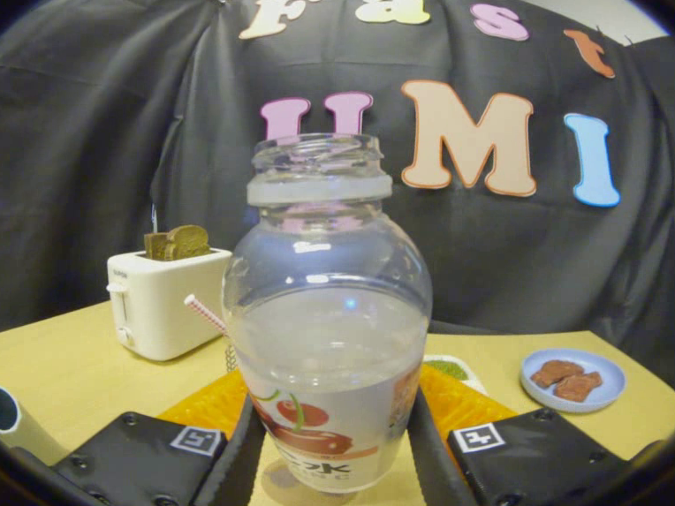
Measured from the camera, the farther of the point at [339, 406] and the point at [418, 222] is the point at [418, 222].
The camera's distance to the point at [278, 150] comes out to 75 millimeters.
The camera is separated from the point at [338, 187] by 74 millimeters.
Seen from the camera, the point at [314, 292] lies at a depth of 73 millimeters.
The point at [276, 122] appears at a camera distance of 698 millimeters.
